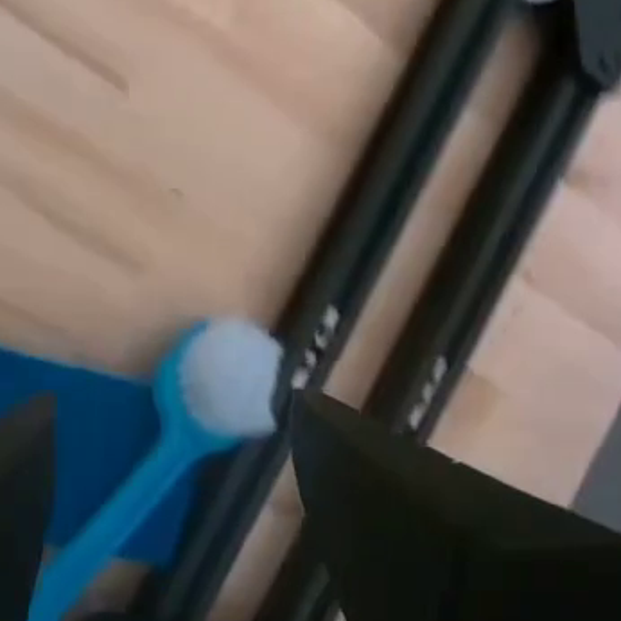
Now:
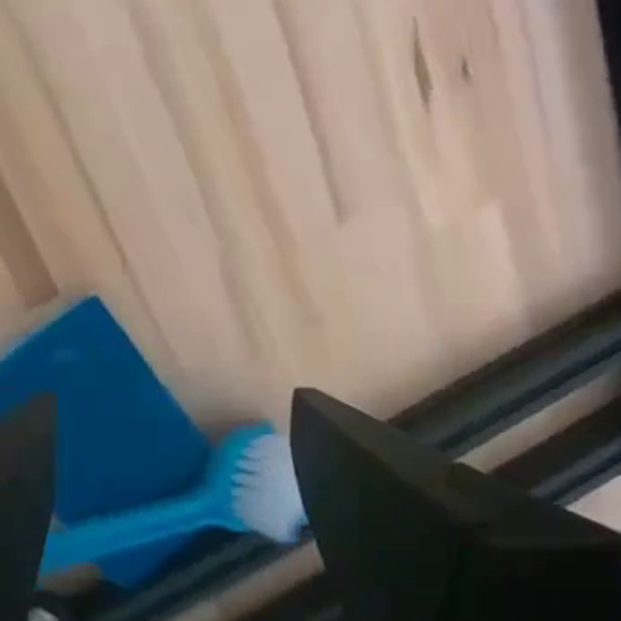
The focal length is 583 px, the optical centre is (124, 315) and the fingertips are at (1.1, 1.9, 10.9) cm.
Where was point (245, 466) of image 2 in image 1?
[188, 380]
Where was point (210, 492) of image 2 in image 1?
[172, 427]
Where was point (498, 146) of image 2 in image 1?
out of view
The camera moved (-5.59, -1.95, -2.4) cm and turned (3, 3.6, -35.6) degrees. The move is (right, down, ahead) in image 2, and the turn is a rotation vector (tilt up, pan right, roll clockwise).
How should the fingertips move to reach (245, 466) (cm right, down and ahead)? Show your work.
Match in image 1: (188, 380)
Lens distortion: small
Without the rotation = (188, 380) rotated by (-3, -3.6, 35.6) degrees = (95, 423)
Shift in x = 95 - 245 = -150 px
Pixels from centre = 95 - 124 = -29 px
Depth = (focal length · move right - pixels from centre · move ahead) / shift = (583 · (-5.59) - (-29) · (-2.4)) / (-150) = (-3258.97 - 69.6) / (-150) = -3328.57 / (-150) = 22.2 cm
Right of the camera = (x - centre x) · depth / focal length = (245 - 124) · 22.2 / 583 = 4.6 cm
Down from the camera = (y - centre y) · depth / focal length = (466 - 315) · 22.2 / 583 = 5.7 cm
Offset = (right, down, depth) - fingertips = (4.6, 5.7, 22.2) - (1.1, 1.9, 10.9) = (3.5, 3.8, 11.3) cm
Between the fingers? no
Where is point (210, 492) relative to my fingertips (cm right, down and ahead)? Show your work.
Match in image 1: (172, 427)
Lens distortion: small
Without the rotation = (172, 427) rotated by (-3, -3.6, 35.6) degrees = (54, 453)
Shift in x = 54 - 210 = -156 px
Pixels from centre = 54 - 124 = -70 px
Depth = (focal length · move right - pixels from centre · move ahead) / shift = (583 · (-5.59) - (-70) · (-2.4)) / (-156) = (-3258.97 - 168) / (-156) = -3426.97 / (-156) = 22.0 cm
Right of the camera = (x - centre x) · depth / focal length = (210 - 124) · 22.0 / 583 = 3.2 cm
Down from the camera = (y - centre y) · depth / focal length = (492 - 315) · 22.0 / 583 = 6.7 cm
Offset = (right, down, depth) - fingertips = (3.2, 6.7, 22.0) - (1.1, 1.9, 10.9) = (2.1, 4.8, 11.1) cm
Between the fingers? no
